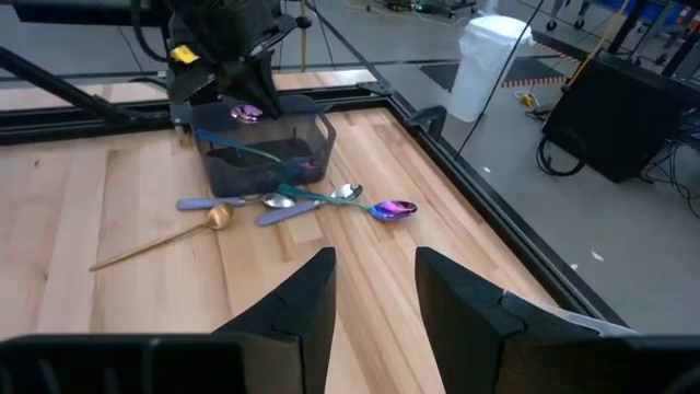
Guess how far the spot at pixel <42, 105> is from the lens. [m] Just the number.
0.61
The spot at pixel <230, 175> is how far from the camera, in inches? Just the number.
19
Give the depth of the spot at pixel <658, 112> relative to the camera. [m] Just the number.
1.90
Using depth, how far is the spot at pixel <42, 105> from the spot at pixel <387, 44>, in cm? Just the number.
343
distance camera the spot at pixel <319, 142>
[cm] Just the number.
58
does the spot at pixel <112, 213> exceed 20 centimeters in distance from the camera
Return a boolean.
true
